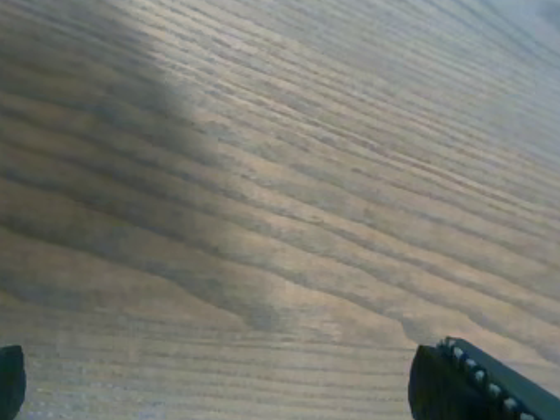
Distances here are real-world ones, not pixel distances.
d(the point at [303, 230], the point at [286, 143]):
1.6 in
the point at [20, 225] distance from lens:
6.6 in
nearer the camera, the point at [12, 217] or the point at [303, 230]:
the point at [12, 217]
